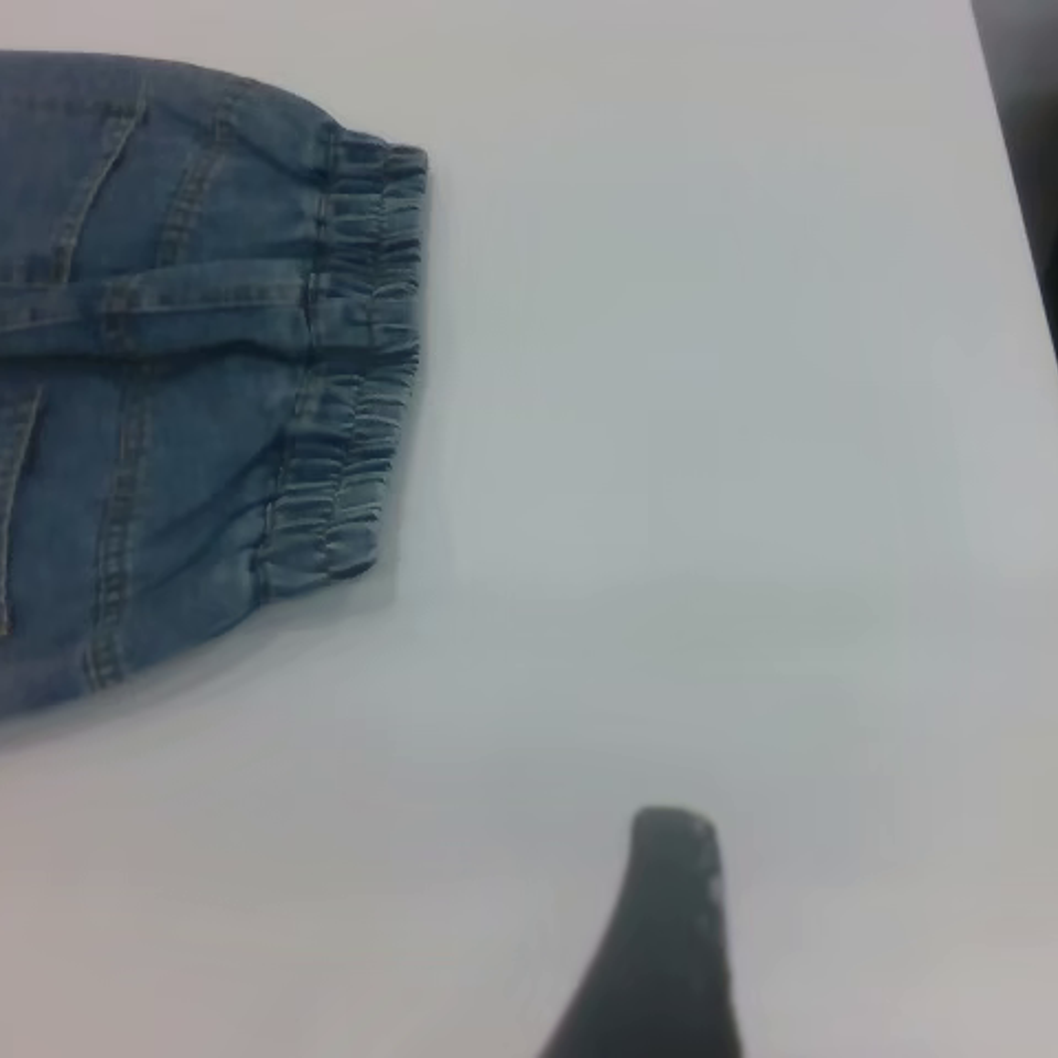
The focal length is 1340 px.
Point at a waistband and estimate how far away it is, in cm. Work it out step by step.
Pixel: (347, 355)
Opposite edges: (310, 364), (410, 381)
Size in the image = sqrt((410 - 310)^2 + (381 - 364)^2) = 101 px
Actual size ≈ 3.9 cm
Depth = focal length * actual size / size in the image = 1340 * 3.9 / 101 = 51.7 cm
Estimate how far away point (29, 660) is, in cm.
44.7
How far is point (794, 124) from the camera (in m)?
0.588
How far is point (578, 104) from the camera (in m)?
0.596
